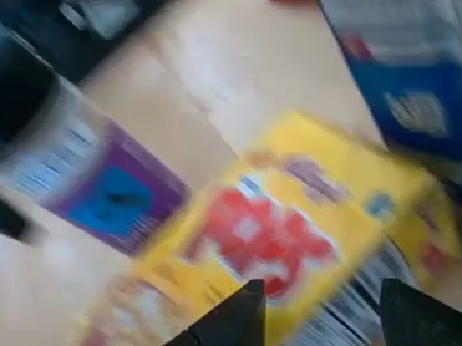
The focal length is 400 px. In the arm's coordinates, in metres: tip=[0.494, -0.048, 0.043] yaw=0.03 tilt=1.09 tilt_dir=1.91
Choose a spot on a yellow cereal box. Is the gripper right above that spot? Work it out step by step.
Yellow cereal box: pixel (321, 219)
Where the gripper would land: (333, 304)
Offset right in the image ≈ 0.001 m
Offset up in the image ≈ 0.026 m
Image right, in the arm's axes = (cos(yaw), sin(yaw)) = (cos(0.03), sin(0.03)) = (1.000, 0.030)
Image up, in the arm's axes = (-sin(yaw), cos(yaw)) = (-0.030, 1.000)
Move = offset right × image right + offset up × image up = 0.001 × (1.000, 0.030) + 0.026 × (-0.030, 1.000) = (0.000, 0.026) m
Target = tip + move = (0.494, -0.048) + (0.000, 0.026) = (0.494, -0.022) m
Length of the move = √(0.000² + 0.026²) = 0.026 m
Lined up (within 0.02 m)? 0.026 ≥ 0.02, so no
